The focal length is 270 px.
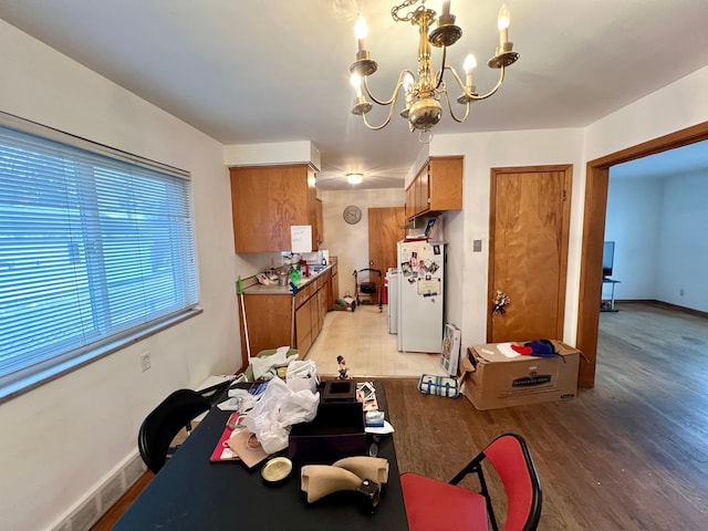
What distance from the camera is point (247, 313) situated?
9.96 ft

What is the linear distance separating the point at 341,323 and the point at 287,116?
3.29 metres

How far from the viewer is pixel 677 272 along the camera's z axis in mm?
4906

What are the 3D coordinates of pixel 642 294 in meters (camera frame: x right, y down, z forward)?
(5.60, 0.57, 5.33)

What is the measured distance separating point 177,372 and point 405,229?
4.46 metres

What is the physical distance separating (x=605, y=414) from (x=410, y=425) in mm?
1601

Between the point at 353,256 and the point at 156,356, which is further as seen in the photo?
the point at 353,256

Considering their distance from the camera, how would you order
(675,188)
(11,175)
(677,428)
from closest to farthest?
(11,175), (677,428), (675,188)

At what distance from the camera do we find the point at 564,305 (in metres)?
2.69

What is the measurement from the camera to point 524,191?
2596 millimetres

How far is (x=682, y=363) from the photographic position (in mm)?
2988

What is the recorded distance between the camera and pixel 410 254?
10.7 ft

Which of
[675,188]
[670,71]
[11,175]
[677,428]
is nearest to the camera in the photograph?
[11,175]

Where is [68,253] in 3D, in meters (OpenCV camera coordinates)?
(-1.50, -0.06, 1.44)

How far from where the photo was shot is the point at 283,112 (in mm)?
2092

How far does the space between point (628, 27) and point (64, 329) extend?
3132mm

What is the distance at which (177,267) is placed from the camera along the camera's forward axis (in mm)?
2236

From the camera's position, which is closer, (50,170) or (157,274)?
(50,170)

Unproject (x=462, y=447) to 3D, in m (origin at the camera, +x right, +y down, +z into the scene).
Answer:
(0.77, 1.29, 1.94)

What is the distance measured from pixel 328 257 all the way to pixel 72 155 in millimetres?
4167

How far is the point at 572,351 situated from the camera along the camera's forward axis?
7.92ft

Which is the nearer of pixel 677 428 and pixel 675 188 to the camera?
pixel 677 428

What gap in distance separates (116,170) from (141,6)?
992 mm
